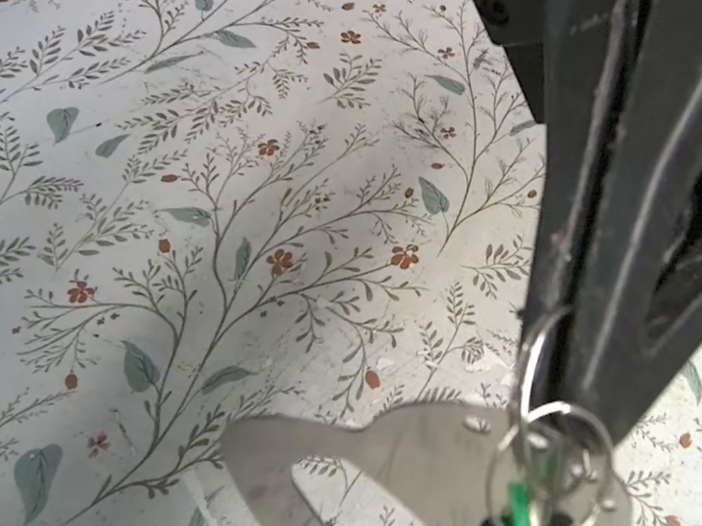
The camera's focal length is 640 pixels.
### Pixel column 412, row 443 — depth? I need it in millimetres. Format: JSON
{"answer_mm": 350}

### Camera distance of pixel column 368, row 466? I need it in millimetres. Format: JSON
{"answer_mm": 347}

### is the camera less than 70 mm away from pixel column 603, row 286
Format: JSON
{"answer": false}

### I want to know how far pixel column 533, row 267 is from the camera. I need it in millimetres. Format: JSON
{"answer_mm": 94}

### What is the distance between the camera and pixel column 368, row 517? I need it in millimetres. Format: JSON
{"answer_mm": 345}

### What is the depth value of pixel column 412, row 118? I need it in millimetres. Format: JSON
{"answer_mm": 487}

